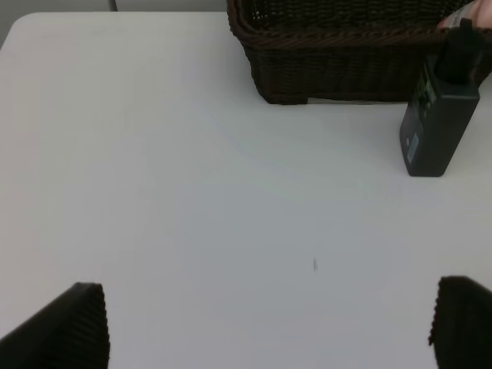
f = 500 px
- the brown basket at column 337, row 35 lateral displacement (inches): right 3
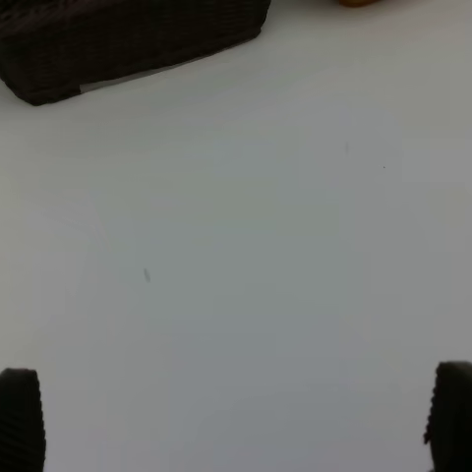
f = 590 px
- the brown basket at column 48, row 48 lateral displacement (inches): left 5
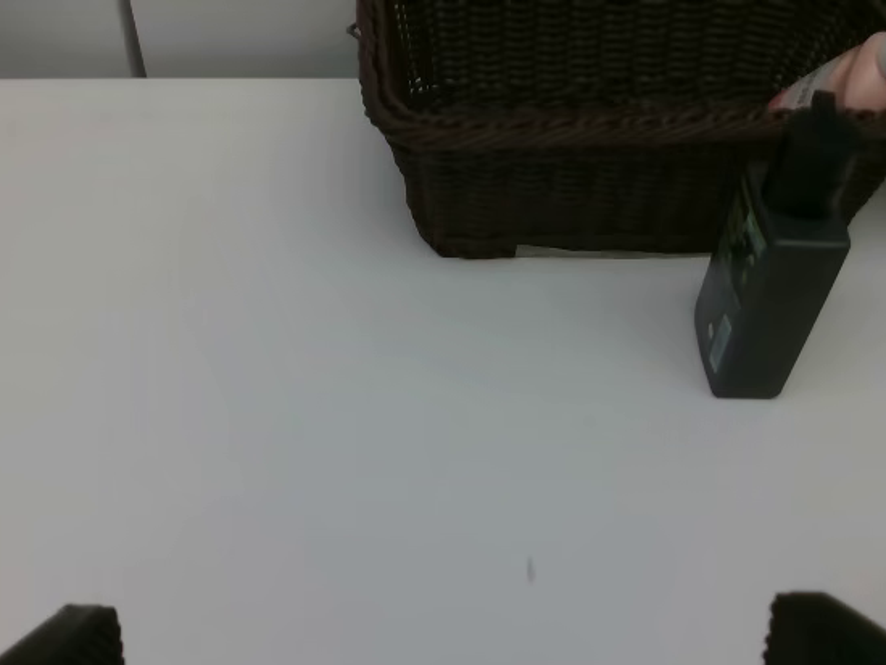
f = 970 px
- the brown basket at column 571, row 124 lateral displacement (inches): right 3
